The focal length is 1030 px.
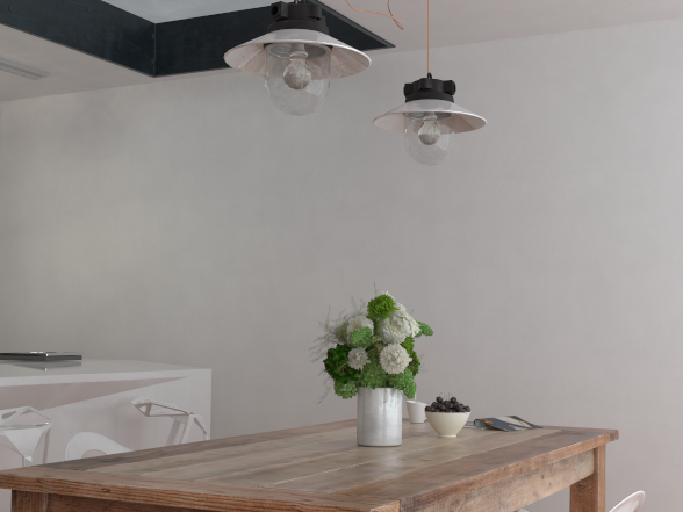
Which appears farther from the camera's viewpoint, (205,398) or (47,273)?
(47,273)

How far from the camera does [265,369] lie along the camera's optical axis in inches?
219

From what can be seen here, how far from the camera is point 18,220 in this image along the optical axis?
6.52 metres

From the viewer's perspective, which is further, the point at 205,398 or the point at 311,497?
the point at 205,398

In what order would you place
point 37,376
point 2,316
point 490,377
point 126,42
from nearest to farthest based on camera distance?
point 37,376 → point 490,377 → point 126,42 → point 2,316

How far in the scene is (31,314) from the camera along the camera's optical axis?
6.41 m

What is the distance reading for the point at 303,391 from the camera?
5.45 meters

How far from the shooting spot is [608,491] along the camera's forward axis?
15.2ft

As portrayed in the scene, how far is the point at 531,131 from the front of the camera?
16.2 ft

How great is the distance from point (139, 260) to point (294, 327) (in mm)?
1123

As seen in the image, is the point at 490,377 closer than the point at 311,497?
No

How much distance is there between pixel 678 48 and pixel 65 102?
367 cm

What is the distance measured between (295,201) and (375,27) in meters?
1.11

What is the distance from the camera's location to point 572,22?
188 inches

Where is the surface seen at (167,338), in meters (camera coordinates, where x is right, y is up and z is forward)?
(-0.99, -0.47, 5.90)

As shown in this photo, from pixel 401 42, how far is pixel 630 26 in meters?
1.11

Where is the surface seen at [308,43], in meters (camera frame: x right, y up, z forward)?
(-0.08, 0.52, 2.56)

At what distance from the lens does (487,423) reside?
347 centimetres

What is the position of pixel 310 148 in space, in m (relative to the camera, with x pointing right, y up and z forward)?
(-0.16, 0.58, 5.53)

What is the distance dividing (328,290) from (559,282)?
1.25 meters

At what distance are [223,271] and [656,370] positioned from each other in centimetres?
242

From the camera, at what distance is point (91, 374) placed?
14.4ft

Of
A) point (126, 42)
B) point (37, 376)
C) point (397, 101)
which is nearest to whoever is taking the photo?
point (37, 376)
